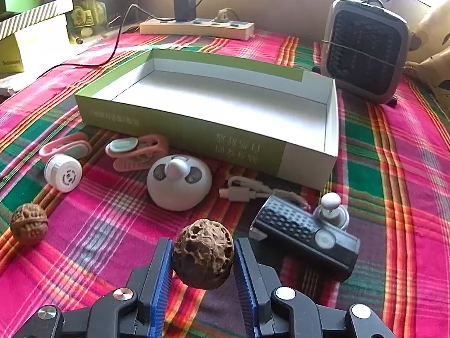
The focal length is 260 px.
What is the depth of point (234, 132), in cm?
18.0
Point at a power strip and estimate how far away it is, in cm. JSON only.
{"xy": [198, 27], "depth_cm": 46.8}
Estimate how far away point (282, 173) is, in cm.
18.8
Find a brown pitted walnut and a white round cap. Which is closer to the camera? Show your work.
Brown pitted walnut: pixel (203, 250), depth ~ 10.4 cm
White round cap: pixel (63, 171), depth ~ 17.3 cm
Depths: 10.4 < 17.3
Answer: brown pitted walnut
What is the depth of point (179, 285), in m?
0.137
